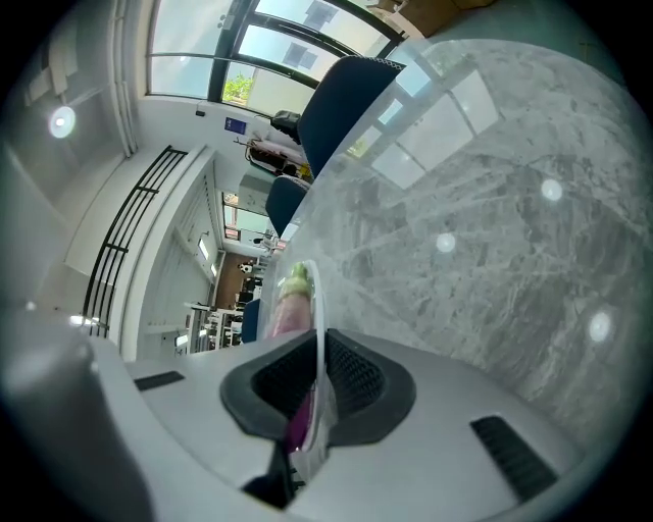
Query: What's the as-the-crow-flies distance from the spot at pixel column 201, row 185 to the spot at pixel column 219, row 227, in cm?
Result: about 175 cm
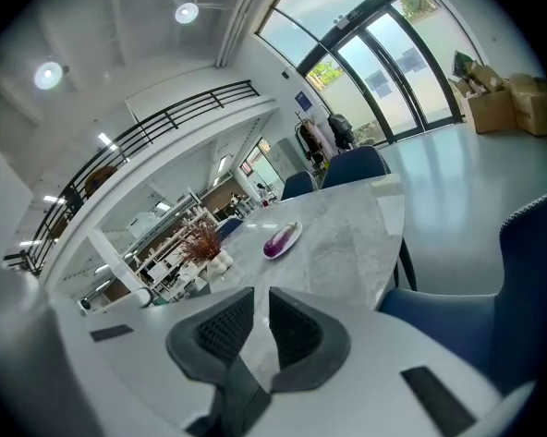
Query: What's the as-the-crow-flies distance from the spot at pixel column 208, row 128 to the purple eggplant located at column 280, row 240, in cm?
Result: about 330 cm
